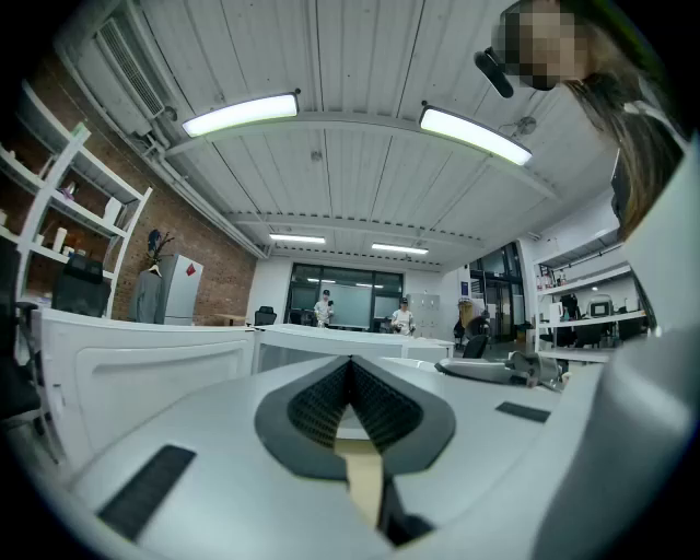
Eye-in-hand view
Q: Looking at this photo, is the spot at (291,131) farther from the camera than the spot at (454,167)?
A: no
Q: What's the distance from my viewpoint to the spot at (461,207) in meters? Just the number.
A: 2.42
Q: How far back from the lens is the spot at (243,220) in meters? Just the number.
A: 2.95
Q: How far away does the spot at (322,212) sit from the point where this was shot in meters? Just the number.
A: 3.00
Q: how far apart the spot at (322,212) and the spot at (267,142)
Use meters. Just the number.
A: 1.58
